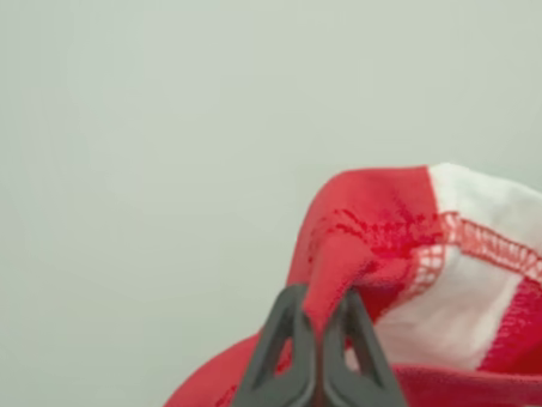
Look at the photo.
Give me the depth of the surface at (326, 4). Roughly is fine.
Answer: 60 cm
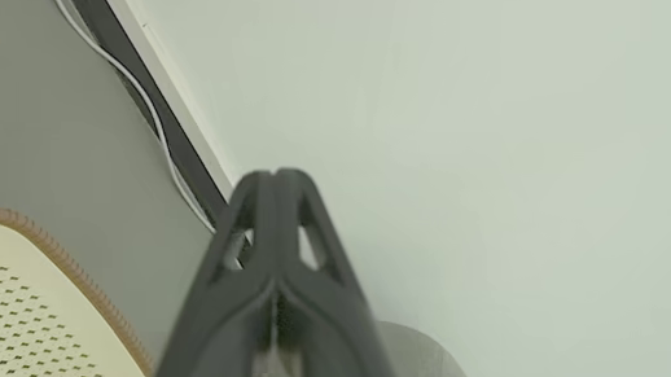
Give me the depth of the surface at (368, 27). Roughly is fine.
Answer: 63 cm
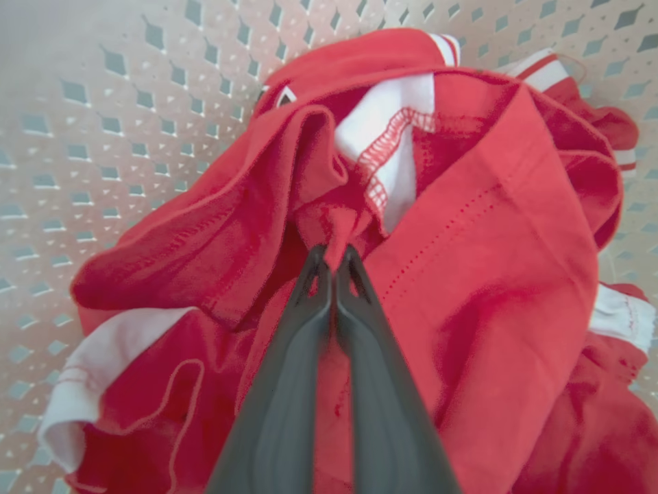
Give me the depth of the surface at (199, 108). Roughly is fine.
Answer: 11 cm
